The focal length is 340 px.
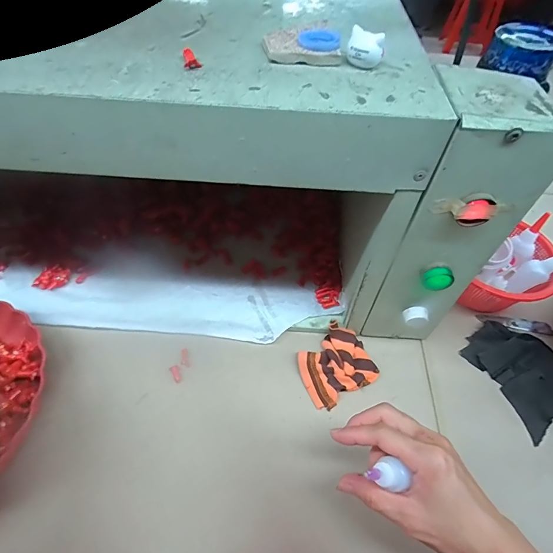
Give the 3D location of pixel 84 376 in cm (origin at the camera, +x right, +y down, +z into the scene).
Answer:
(-21.8, 11.4, 38.5)

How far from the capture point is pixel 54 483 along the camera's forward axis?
32.7cm

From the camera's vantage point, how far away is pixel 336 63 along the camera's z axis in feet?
0.81

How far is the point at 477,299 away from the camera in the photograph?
451 mm

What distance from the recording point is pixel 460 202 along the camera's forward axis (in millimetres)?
257

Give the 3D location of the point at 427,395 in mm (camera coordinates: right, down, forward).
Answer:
(179, 141, 401)

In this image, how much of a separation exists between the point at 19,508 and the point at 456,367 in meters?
0.48

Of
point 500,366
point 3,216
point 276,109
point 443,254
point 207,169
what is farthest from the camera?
point 3,216

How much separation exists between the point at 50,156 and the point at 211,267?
252 millimetres

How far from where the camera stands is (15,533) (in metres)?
0.30

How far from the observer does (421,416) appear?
386mm

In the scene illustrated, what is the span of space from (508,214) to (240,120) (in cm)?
21.8

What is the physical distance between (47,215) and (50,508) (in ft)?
1.27

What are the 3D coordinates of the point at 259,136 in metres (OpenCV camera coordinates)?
(-0.012, -0.095, 0.230)

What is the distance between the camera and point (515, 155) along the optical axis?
0.23 m

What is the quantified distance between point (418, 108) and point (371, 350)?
287mm

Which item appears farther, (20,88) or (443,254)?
(443,254)

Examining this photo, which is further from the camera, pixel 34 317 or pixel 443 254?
pixel 34 317

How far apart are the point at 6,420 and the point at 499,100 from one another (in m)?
0.51

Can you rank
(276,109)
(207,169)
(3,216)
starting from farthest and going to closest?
(3,216), (207,169), (276,109)

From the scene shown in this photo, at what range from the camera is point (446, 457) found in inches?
9.74

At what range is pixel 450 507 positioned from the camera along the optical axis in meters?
0.24

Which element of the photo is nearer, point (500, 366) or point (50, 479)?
point (50, 479)
